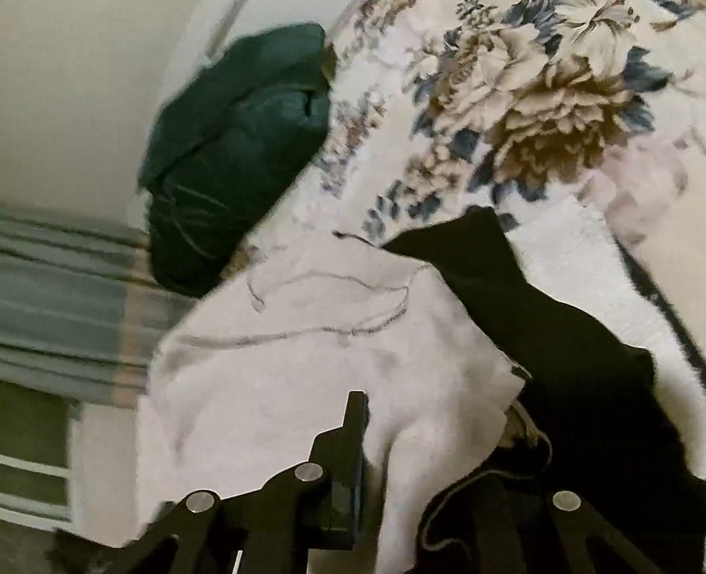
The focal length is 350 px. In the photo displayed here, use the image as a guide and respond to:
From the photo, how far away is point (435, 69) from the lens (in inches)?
13.00

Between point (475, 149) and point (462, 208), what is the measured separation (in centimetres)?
5.4

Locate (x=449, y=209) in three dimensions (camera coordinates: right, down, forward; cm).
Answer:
(7.8, -6.4, 27.7)

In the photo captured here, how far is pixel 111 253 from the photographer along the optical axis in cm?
144.8

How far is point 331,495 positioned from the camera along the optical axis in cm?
7.1

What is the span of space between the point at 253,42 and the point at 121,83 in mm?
573

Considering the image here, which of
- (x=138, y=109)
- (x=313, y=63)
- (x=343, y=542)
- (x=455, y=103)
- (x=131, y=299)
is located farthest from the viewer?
(x=131, y=299)

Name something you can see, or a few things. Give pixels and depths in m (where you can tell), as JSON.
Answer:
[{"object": "curtained window", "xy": [11, 324]}, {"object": "floral bedspread", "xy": [556, 94], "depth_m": 0.201}]

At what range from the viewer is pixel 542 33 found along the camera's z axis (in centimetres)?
21.6

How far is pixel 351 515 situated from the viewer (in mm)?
65

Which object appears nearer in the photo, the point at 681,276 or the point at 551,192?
the point at 681,276

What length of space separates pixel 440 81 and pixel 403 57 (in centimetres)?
11.5

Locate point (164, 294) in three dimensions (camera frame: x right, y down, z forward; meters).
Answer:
(-0.918, 0.024, 1.544)

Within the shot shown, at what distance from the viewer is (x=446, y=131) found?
11.70 inches

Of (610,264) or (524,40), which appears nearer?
(610,264)

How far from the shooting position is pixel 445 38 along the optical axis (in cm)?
32.8

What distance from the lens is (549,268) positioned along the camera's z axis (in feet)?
0.625
